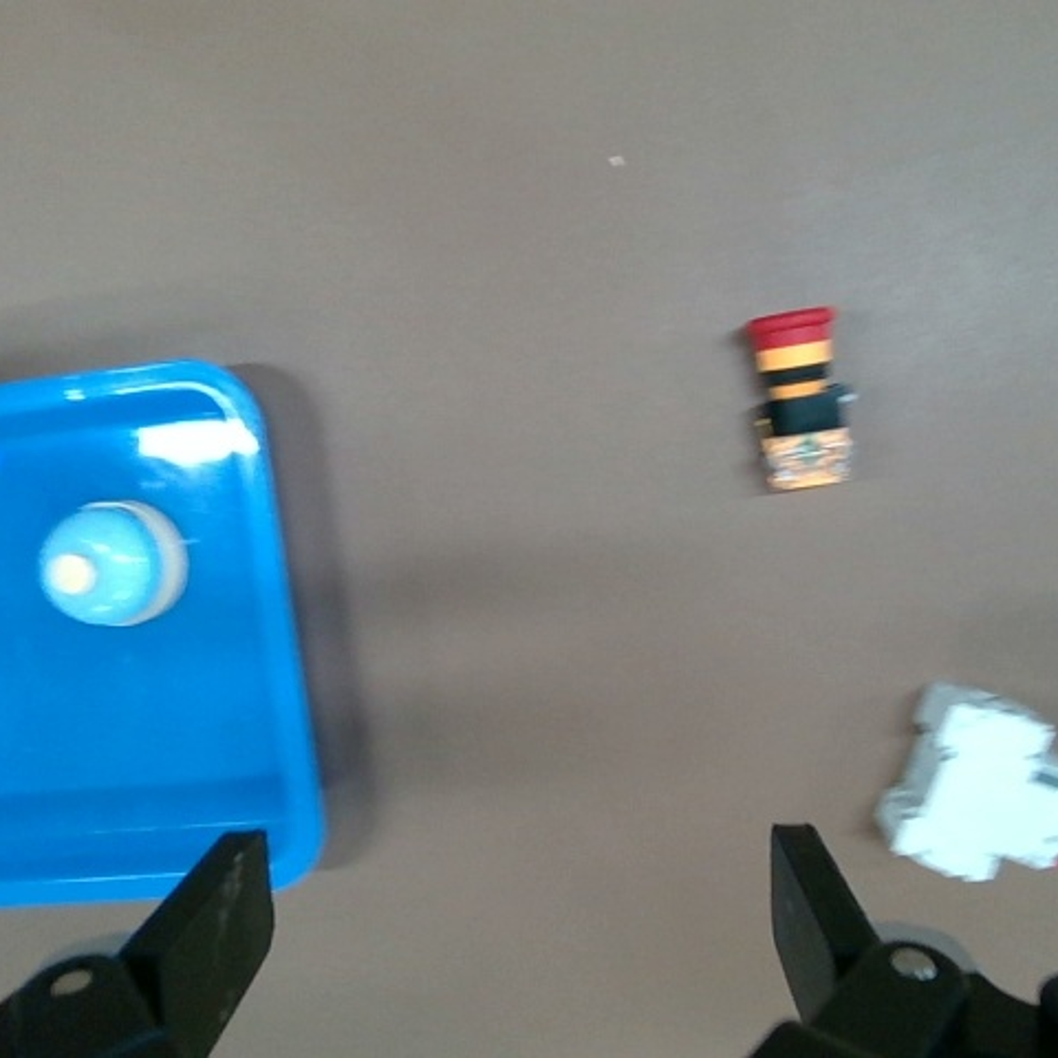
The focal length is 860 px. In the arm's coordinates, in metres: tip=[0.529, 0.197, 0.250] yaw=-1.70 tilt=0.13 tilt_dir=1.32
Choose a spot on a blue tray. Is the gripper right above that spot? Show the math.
Blue tray: at (58, 759)
Going straight down, the gripper lands at: (618, 602)
Gap right in the image ≈ -0.304 m
Gap up in the image ≈ -0.089 m
Image right, in the arm's axes = (cos(yaw), sin(yaw)) = (cos(-1.70), sin(-1.70)) = (-0.129, -0.992)
Image up, in the arm's axes = (-sin(yaw), cos(yaw)) = (0.992, -0.129)
Move = gap right × image right + gap up × image up = -0.304 × (-0.129, -0.992) + (-0.089) × (0.992, -0.129) = (-0.049, 0.313) m
New position = tip + move = (0.529, 0.197) + (-0.049, 0.313) = (0.480, 0.510) m
Distance to move = √((-0.049)² + 0.313²) = 0.317 m
Lined up (within 0.02 m)? 0.317 ≥ 0.02, so no
